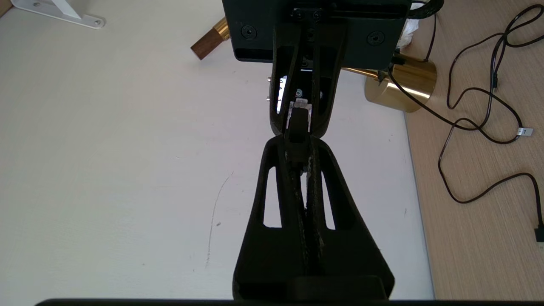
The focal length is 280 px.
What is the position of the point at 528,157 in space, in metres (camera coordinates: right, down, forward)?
(0.343, 0.001, 0.365)

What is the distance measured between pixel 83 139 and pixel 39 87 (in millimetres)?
157

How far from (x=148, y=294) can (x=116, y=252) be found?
80 millimetres

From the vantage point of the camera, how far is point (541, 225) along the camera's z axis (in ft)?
1.078

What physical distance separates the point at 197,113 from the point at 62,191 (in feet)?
0.871

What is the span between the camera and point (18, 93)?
20.22 inches

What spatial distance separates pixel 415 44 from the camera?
68.9 centimetres

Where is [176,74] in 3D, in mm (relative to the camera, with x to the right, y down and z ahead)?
(-210, -180, 606)

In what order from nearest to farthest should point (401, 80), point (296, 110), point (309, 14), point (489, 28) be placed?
point (296, 110), point (309, 14), point (489, 28), point (401, 80)

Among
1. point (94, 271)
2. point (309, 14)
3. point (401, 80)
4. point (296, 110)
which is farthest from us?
point (401, 80)

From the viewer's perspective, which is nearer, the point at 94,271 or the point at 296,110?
the point at 296,110

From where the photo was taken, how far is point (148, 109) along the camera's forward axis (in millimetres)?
547

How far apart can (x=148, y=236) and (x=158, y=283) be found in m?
0.073

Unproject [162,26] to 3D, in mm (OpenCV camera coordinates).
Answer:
(-268, -318, 674)

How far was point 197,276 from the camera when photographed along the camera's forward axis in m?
0.412

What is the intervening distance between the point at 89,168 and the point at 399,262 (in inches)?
22.02

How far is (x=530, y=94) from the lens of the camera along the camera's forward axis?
15.01 inches

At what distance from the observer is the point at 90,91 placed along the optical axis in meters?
0.545

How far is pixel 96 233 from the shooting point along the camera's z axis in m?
0.417

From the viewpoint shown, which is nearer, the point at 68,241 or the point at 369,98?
the point at 68,241

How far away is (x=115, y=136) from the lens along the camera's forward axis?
0.505 m

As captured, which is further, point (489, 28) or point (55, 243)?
point (489, 28)

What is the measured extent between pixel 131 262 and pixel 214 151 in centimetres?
22.7
